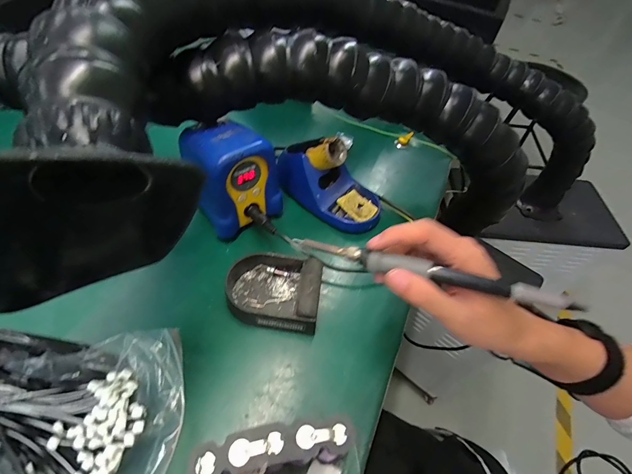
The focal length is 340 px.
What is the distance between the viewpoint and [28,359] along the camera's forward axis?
0.901 feet

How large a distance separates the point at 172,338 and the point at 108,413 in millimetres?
68

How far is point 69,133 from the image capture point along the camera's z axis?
0.629ft

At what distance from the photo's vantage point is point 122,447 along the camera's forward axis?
0.763ft

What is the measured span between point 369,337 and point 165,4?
36.1 cm

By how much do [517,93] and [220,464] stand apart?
0.828 metres

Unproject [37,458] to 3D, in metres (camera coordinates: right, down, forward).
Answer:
(-0.188, 0.149, 0.228)

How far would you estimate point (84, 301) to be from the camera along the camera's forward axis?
0.350 m

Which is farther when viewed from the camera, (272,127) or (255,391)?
(272,127)

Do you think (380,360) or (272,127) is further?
(272,127)

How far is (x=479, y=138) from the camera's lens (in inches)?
17.32

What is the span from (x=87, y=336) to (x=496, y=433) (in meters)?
1.116

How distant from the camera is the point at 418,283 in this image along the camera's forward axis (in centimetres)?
25.9

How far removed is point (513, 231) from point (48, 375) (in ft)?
3.284

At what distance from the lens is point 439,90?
409mm

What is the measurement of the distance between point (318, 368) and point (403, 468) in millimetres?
201

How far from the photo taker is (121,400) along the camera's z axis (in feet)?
0.805

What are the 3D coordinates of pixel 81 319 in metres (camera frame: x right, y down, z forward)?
(-0.233, 0.082, 0.337)

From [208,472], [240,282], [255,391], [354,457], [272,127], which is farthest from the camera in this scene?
[272,127]

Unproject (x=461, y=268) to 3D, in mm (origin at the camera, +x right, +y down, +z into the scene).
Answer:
(112, 24, 261)

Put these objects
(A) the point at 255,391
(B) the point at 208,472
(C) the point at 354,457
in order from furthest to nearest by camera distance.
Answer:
(A) the point at 255,391, (C) the point at 354,457, (B) the point at 208,472

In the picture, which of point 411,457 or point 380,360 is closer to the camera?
point 380,360

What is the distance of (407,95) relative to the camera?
0.403 meters
